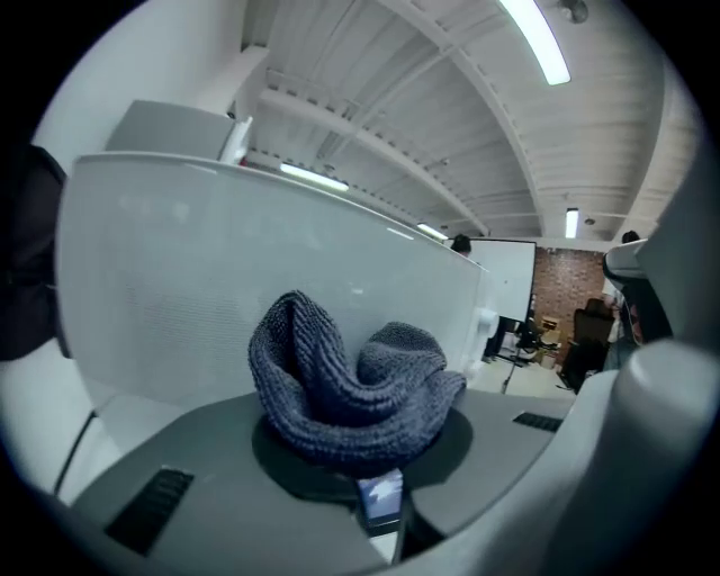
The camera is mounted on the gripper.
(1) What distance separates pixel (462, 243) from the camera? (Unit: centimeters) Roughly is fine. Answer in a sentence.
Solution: The distance between the lens and pixel (462, 243) is 153 cm.
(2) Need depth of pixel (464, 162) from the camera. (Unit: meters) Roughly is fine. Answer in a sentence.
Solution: The z-distance from the camera to pixel (464, 162) is 1.98 m.
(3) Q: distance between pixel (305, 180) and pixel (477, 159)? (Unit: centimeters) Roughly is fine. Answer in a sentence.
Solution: distance from pixel (305, 180) to pixel (477, 159) is roughly 316 cm
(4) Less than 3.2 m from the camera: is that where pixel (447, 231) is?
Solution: nope
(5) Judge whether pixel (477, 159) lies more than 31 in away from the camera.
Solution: yep
